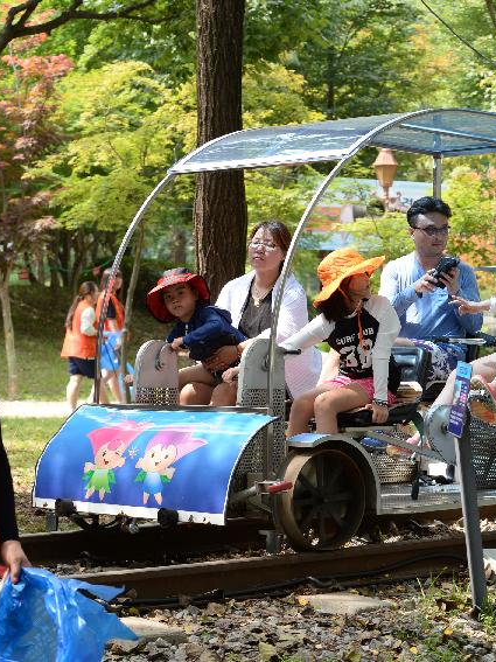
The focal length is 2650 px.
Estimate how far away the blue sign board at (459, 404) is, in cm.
1246.5
